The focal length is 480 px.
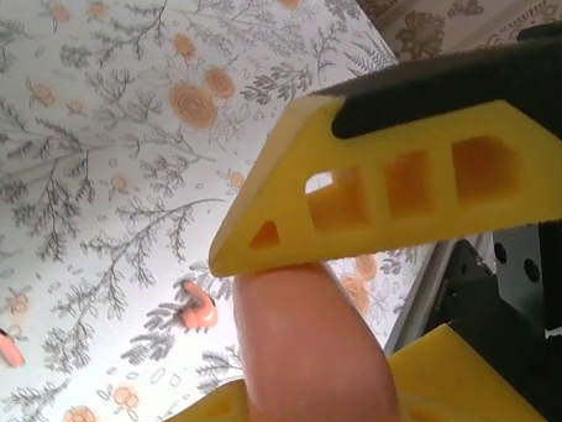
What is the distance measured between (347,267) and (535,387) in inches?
12.45

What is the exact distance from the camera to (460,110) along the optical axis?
0.229 feet

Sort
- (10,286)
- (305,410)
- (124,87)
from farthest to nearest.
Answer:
1. (124,87)
2. (10,286)
3. (305,410)

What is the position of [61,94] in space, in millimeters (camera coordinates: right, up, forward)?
(-138, 73, 318)

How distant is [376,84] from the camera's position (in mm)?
74

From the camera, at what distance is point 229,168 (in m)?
0.380

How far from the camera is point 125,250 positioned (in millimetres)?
302

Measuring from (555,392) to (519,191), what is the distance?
0.058 meters

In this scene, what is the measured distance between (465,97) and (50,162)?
0.279m

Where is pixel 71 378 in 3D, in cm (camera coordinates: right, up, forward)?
(-11.0, -8.8, 25.6)

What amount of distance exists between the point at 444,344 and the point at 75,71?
0.979 ft

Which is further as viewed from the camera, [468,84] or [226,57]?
[226,57]

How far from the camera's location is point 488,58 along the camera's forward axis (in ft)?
0.223

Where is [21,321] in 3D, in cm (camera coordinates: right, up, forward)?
(-13.2, -5.6, 25.3)

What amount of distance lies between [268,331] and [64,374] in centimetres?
22.6

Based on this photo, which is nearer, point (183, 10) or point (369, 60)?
point (183, 10)

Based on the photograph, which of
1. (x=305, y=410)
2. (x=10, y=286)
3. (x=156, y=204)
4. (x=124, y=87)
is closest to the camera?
(x=305, y=410)

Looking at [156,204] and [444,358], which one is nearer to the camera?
[444,358]

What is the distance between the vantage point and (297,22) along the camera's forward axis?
20.38 inches

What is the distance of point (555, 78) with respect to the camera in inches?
2.59

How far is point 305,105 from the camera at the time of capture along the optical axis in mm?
78

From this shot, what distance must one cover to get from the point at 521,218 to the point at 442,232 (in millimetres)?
12

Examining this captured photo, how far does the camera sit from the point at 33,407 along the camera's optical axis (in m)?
0.241
